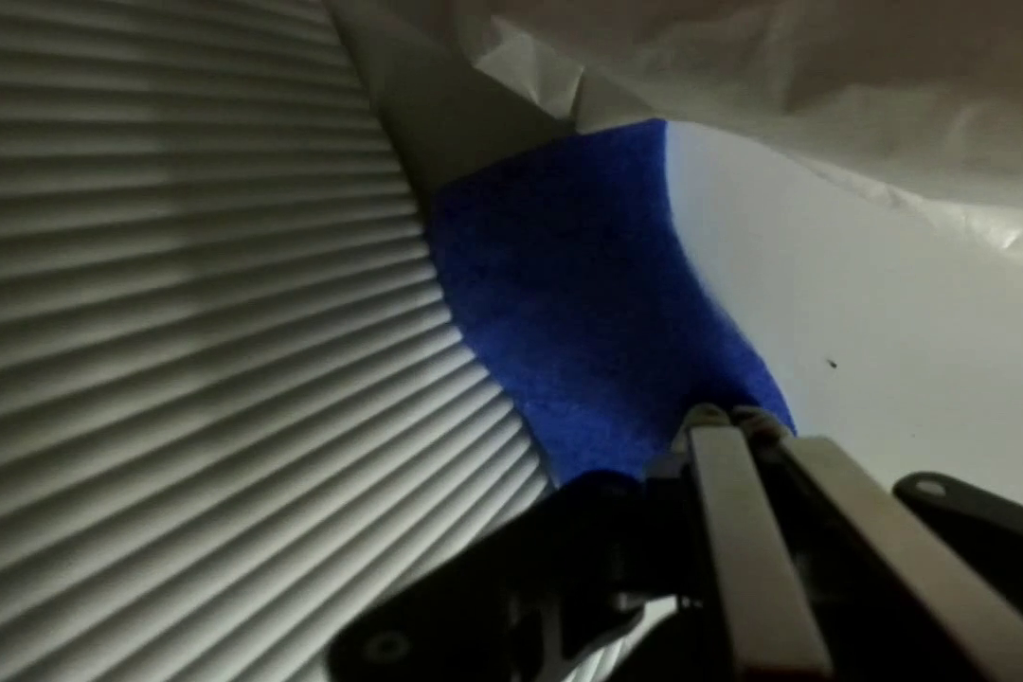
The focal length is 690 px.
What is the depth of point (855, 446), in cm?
18.0
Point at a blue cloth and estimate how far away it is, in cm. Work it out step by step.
Location: (602, 339)
Edge pixels: (482, 361), (691, 271)
Apparent size = sqrt((691 - 482)^2 + (361 - 271)^2) = 228 px
Real size: about 6.1 cm
Depth = focal length * real size / apparent size = 690 * 6.1 / 228 = 18.5 cm
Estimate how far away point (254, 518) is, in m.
0.13
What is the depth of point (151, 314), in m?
0.13
